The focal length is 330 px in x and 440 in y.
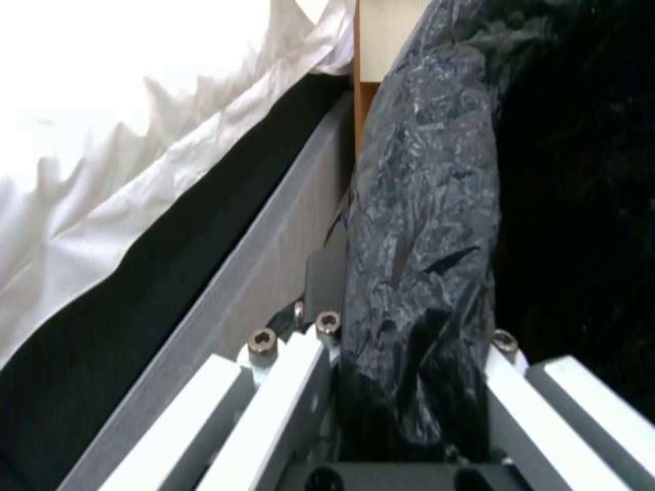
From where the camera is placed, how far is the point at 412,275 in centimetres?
8.4

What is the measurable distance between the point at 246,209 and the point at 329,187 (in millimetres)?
314

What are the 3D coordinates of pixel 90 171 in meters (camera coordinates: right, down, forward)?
(-0.158, -0.037, 0.224)

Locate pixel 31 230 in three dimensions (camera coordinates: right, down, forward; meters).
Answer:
(-0.174, -0.006, 0.197)

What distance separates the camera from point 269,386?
0.077 metres

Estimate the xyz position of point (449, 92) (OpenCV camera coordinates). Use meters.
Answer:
(0.039, -0.036, 0.104)

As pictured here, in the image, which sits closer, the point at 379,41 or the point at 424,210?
the point at 424,210

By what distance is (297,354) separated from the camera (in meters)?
0.086

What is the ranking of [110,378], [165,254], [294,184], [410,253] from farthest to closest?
[294,184] → [165,254] → [110,378] → [410,253]

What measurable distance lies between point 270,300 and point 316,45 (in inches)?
12.79

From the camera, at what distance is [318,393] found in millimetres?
86

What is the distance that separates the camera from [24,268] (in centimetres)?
20.0

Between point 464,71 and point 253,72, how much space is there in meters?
0.350

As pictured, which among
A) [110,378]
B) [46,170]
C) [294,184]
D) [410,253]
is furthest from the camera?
[294,184]

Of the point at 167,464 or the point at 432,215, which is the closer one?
the point at 167,464

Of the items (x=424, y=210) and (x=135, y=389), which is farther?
(x=135, y=389)

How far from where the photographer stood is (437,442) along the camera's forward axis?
0.249 feet

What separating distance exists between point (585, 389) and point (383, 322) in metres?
0.046

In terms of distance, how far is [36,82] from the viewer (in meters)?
0.192

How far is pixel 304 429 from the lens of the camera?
0.079m

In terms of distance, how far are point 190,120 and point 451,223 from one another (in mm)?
295

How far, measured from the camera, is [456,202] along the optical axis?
0.089 metres

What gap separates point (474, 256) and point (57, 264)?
0.834 feet
